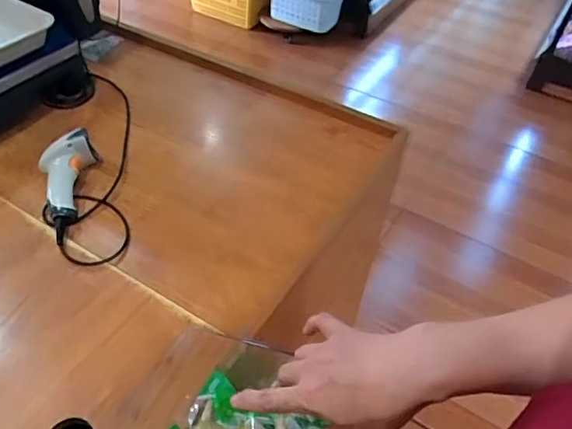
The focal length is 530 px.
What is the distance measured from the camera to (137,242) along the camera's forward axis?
0.73 metres

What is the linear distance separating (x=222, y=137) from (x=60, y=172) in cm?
28.0

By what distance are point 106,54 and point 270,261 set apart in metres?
0.66

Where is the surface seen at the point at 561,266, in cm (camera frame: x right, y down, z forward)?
(96.0, 18.0, 189.3)

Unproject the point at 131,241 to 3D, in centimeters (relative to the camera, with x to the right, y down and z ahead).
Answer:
(-21.7, 3.8, 72.8)

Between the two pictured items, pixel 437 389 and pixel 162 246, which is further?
pixel 162 246

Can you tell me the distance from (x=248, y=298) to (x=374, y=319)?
2.943ft

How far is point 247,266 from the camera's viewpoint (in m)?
0.72

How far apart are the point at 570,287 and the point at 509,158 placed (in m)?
0.75

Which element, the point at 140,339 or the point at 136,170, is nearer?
the point at 140,339

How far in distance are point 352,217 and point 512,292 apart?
106.4cm

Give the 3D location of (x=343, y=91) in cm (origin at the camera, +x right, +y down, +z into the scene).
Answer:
(27.7, -59.3, 254.6)

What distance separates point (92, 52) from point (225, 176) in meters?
0.49

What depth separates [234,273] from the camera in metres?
0.70

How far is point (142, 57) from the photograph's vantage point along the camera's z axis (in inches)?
42.26

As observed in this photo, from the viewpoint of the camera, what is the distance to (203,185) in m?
0.83

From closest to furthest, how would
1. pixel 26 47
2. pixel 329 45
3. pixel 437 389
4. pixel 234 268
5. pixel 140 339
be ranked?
pixel 437 389 → pixel 140 339 → pixel 234 268 → pixel 26 47 → pixel 329 45

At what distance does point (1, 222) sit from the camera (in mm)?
743

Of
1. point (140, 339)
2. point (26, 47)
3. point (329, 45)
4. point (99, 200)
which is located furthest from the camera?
point (329, 45)

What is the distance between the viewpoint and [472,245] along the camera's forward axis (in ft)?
6.24

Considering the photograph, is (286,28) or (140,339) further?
(286,28)

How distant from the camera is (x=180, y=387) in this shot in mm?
602

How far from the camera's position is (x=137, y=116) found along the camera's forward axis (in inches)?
36.84
